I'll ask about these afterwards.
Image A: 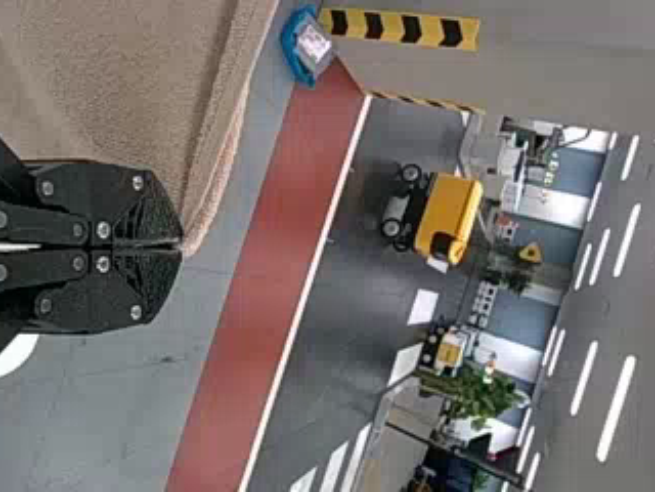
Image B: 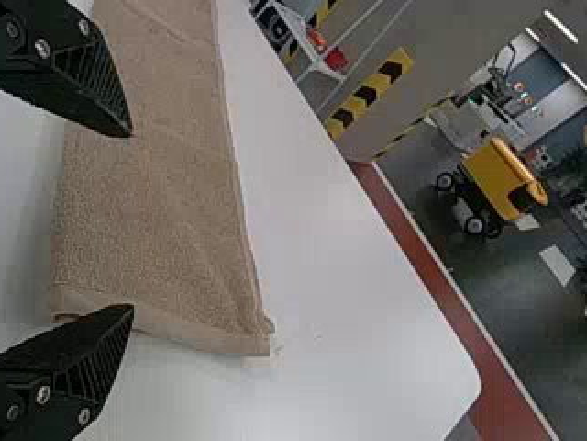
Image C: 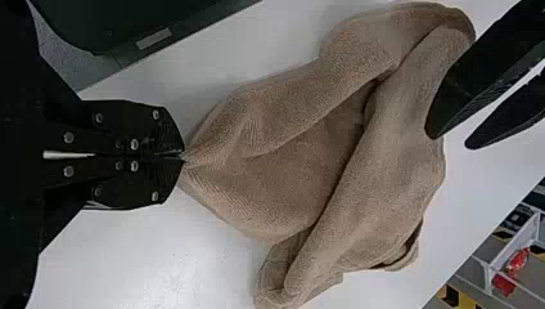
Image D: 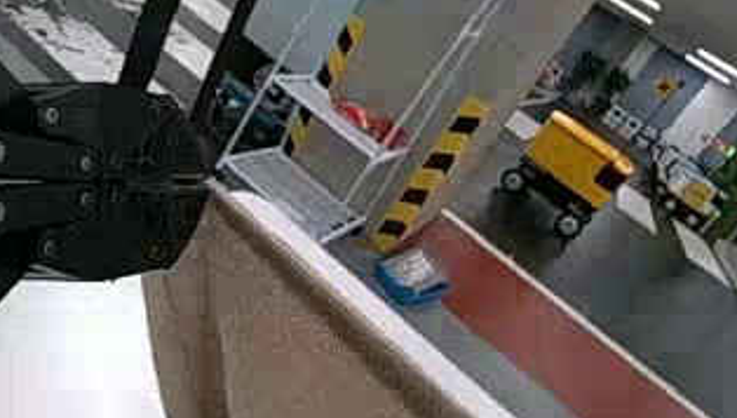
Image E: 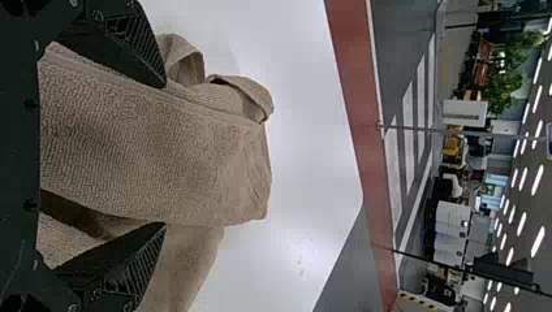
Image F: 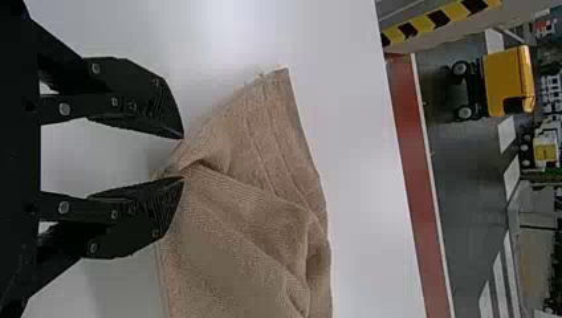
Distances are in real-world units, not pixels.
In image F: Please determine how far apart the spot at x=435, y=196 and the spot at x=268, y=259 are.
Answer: approx. 3.05 meters
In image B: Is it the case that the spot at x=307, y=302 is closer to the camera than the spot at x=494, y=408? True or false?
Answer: true
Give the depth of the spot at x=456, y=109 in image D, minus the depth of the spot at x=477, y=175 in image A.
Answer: -5.11 meters
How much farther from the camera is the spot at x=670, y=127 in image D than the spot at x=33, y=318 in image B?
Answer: 7.61 meters
